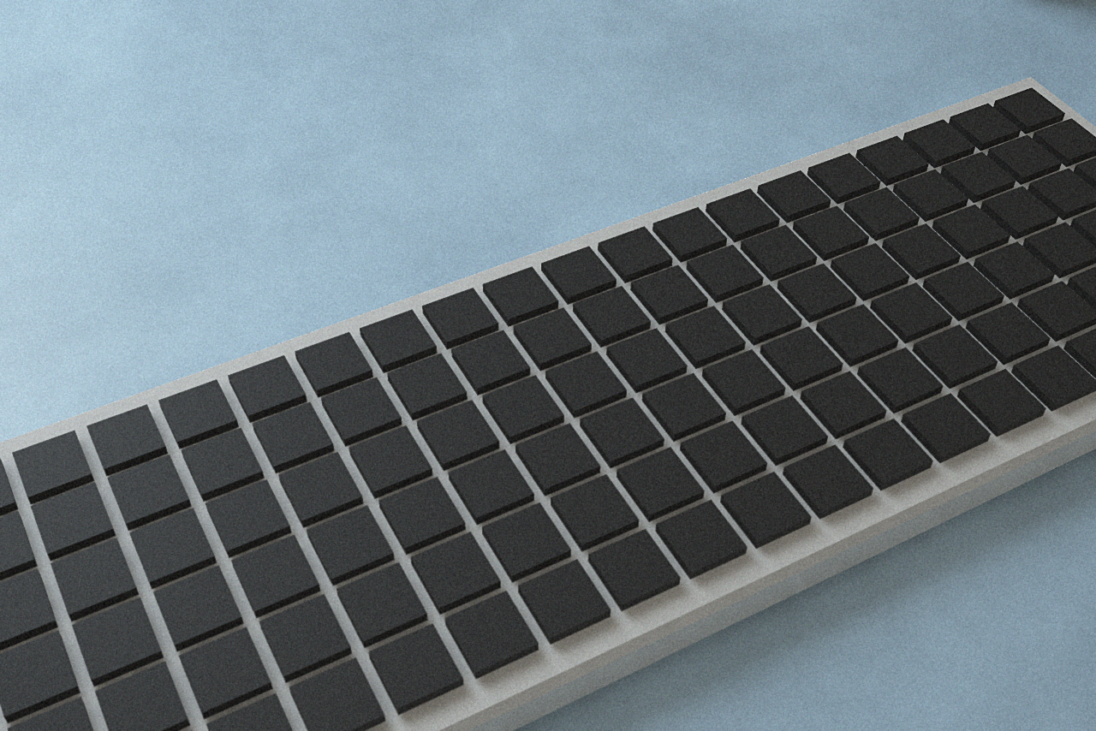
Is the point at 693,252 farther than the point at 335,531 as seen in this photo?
Yes

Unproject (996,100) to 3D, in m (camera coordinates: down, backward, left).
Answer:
(-0.088, -0.448, -0.149)

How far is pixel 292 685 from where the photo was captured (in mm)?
302

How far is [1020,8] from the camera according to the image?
51.7cm

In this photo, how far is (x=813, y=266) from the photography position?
0.397 meters

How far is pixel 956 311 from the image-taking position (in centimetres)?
38.2

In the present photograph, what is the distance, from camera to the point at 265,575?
31.8cm

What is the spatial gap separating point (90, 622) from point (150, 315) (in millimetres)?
117

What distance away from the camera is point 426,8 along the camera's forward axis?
1.676 feet

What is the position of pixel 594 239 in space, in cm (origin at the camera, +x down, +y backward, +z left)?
(-3.8, -40.4, -1.4)

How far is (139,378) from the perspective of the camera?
15.04 inches

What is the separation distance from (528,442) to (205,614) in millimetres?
90

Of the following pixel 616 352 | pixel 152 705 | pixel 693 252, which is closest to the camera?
pixel 152 705

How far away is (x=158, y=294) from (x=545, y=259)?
0.117 meters

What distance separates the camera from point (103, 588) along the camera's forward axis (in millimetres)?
315

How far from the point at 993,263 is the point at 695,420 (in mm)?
110

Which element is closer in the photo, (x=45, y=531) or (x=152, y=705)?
(x=152, y=705)
